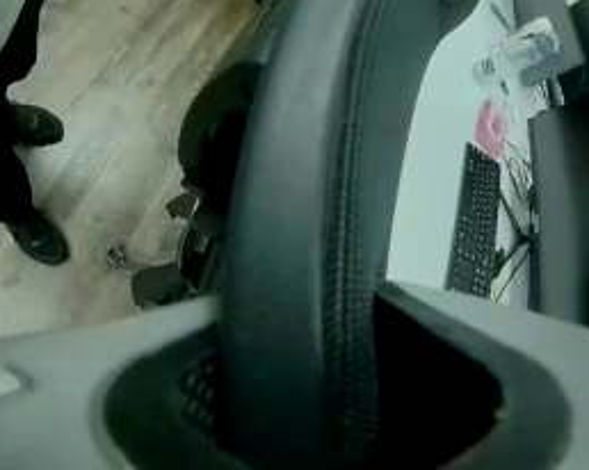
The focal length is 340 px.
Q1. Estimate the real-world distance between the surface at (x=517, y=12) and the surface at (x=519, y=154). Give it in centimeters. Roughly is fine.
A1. approximately 84 cm

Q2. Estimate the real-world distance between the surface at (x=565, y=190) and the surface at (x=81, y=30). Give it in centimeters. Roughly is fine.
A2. approximately 167 cm

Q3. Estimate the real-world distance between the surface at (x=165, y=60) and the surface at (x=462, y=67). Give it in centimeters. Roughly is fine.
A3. approximately 113 cm

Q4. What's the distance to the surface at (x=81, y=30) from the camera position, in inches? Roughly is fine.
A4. approximately 42 in

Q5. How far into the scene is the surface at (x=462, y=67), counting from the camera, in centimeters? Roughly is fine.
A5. approximately 85 cm

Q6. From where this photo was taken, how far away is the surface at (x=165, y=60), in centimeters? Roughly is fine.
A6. approximately 124 cm

